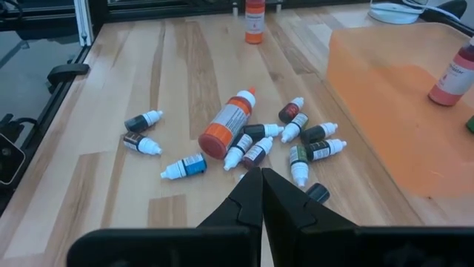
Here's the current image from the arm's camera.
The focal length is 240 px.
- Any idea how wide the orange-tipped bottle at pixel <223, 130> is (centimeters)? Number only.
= 3.2
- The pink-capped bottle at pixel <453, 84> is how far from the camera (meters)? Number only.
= 0.313
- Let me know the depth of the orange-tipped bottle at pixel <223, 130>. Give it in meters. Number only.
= 0.267
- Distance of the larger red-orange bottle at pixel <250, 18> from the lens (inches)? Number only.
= 17.5
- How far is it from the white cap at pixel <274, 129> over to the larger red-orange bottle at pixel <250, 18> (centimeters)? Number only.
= 25.9
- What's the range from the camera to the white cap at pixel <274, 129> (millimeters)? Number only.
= 290
